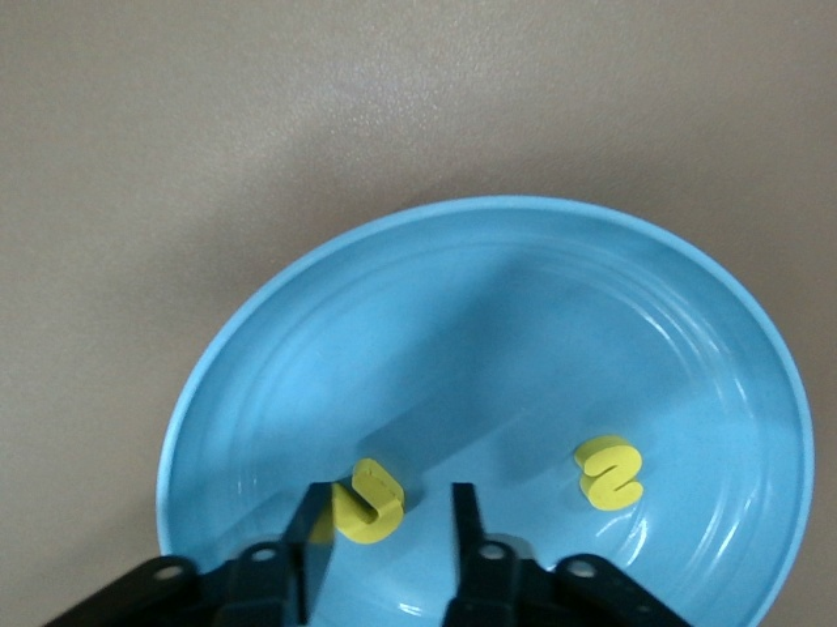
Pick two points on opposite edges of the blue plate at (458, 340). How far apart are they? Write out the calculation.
Physical size ~ 18.2 cm
Edges: (174, 412), (808, 412)
Size in pixels = 808 - 174 = 634 px
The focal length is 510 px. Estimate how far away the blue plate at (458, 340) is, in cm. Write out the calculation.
Distance = focal length * physical size / size in pixels = 510 * 18.2 / 634 = 14.6 cm
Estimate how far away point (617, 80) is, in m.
0.145
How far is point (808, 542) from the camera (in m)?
0.193
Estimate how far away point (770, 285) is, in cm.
16.4
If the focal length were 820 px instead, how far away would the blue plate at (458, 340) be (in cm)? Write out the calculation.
Distance = focal length * physical size / size in pixels = 820 * 18.2 / 634 = 23.5 cm
